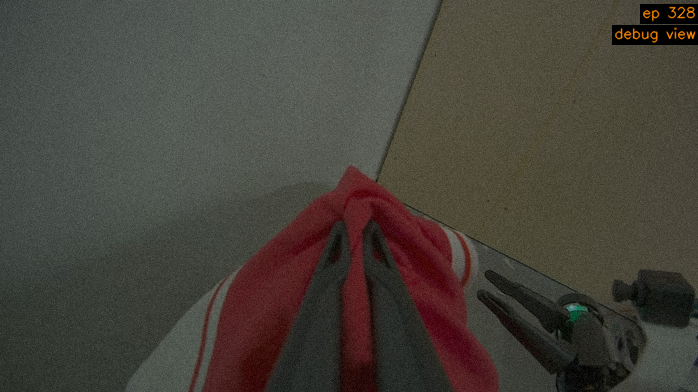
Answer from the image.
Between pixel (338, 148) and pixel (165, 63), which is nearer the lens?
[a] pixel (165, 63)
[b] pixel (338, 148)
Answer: a
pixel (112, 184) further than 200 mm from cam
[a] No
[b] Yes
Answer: b
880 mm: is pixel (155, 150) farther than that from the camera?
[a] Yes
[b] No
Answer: b
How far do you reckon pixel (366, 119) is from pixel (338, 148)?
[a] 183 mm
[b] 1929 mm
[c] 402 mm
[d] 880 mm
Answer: a
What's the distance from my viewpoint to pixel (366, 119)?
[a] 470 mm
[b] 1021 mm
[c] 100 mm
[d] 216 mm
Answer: b
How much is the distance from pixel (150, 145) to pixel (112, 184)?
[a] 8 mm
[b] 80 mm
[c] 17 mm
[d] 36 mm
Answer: b
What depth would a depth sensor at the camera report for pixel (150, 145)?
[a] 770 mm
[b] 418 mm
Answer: b
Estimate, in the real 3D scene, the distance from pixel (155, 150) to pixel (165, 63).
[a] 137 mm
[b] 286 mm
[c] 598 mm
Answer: a
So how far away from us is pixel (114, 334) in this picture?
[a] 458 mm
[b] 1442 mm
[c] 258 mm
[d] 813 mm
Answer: c
